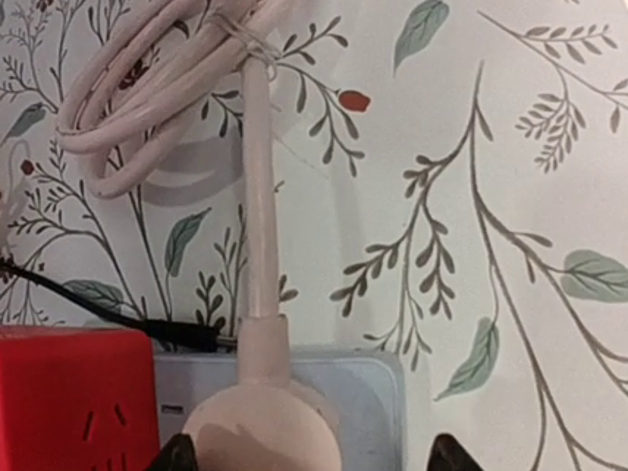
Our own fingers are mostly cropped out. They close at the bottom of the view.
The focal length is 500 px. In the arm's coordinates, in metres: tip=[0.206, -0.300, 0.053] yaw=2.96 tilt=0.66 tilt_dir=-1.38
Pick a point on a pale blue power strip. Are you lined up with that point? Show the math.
Pale blue power strip: at (363, 385)
Where the gripper would land if lowered straight down: (313, 462)
Offset right in the image ≈ 0.005 m
Offset up in the image ≈ 0.011 m
Image right, in the arm's axes = (cos(yaw), sin(yaw)) = (cos(2.96), sin(2.96)) = (-0.984, 0.181)
Image up, in the arm's axes = (-sin(yaw), cos(yaw)) = (-0.181, -0.984)
Move = offset right * image right + offset up * image up = 0.005 * (-0.984, 0.181) + 0.011 * (-0.181, -0.984) = (-0.007, -0.010) m
Goal = tip + move = (0.206, -0.300) + (-0.007, -0.010) = (0.199, -0.310) m
Length of the move = sqrt((-0.007)^2 + (-0.010)^2) = 0.012 m
Lined up (within 0.02 m)? 0.012 < 0.02, so yes
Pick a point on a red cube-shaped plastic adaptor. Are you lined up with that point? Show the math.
Red cube-shaped plastic adaptor: at (19, 429)
Where the gripper would land if lowered straight down: (313, 462)
Offset right in the image ≈ -0.055 m
Offset up in the image ≈ 0.004 m
Image right, in the arm's axes = (cos(yaw), sin(yaw)) = (cos(2.96), sin(2.96)) = (-0.984, 0.181)
Image up, in the arm's axes = (-sin(yaw), cos(yaw)) = (-0.181, -0.984)
Move = offset right * image right + offset up * image up = -0.055 * (-0.984, 0.181) + 0.004 * (-0.181, -0.984) = (0.053, -0.014) m
Goal = tip + move = (0.206, -0.300) + (0.053, -0.014) = (0.259, -0.314) m
Length of the move = sqrt(0.053^2 + (-0.014)^2) = 0.055 m
Lined up (within 0.02 m)? 0.055 >= 0.02, so no
